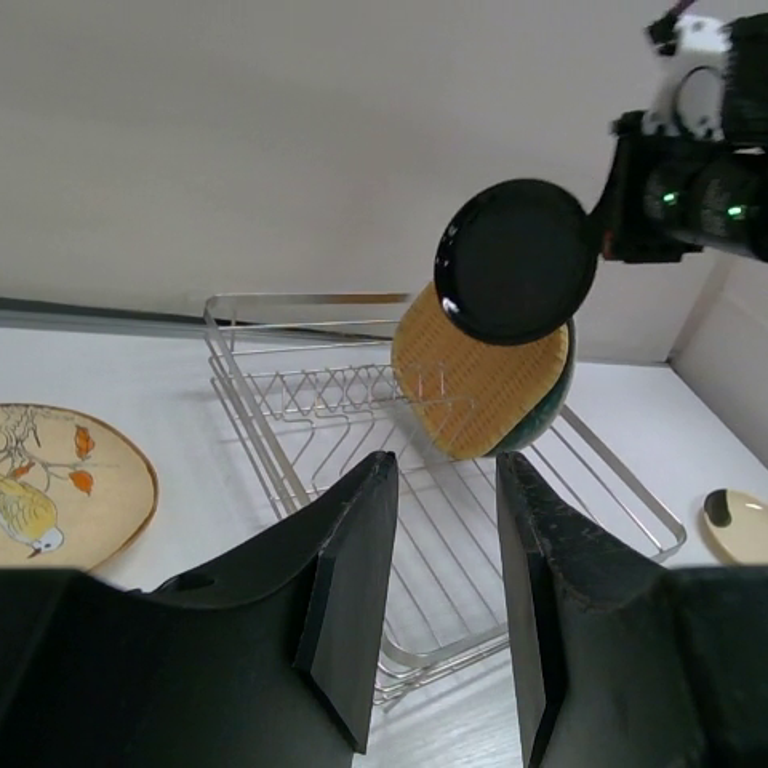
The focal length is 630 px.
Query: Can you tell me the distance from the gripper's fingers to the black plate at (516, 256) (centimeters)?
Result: Approximately 41.4 cm
